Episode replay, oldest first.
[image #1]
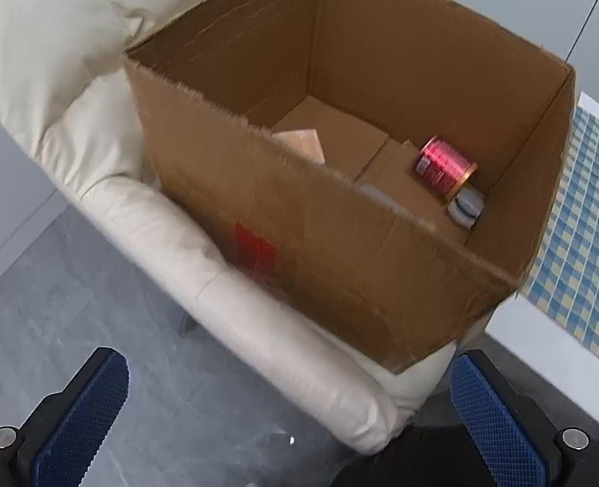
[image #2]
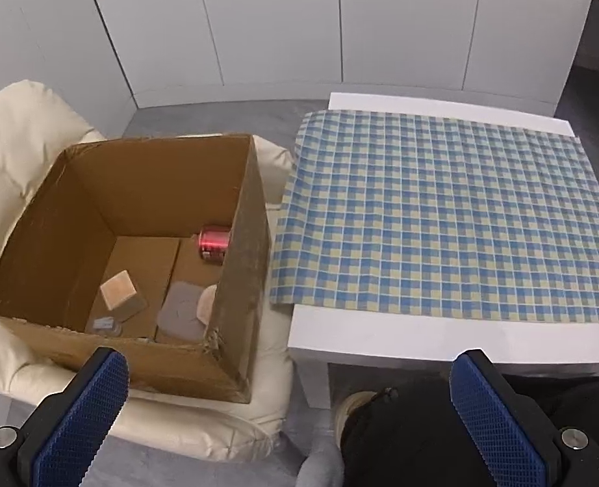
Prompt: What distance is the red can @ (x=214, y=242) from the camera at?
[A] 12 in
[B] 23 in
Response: [B]

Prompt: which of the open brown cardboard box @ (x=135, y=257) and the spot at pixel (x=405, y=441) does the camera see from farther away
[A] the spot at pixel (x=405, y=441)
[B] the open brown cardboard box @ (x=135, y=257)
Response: [B]

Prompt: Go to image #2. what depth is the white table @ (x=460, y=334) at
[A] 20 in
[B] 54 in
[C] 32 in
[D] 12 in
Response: [A]

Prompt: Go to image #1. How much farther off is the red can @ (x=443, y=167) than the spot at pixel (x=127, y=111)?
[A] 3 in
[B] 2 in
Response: [A]

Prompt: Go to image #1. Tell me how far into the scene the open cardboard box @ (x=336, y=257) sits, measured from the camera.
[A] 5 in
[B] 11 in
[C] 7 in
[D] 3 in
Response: [B]

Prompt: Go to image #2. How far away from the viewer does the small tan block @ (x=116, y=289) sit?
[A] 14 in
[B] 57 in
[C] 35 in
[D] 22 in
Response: [D]

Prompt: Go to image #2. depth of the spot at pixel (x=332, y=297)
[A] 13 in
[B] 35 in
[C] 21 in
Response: [C]

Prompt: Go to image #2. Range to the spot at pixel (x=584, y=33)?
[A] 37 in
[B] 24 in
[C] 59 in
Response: [C]

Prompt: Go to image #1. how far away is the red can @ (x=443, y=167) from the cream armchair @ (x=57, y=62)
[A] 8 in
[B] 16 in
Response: [B]

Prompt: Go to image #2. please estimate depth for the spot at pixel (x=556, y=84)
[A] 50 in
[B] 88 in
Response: [A]

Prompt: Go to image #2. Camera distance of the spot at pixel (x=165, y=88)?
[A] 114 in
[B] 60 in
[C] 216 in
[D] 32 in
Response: [B]

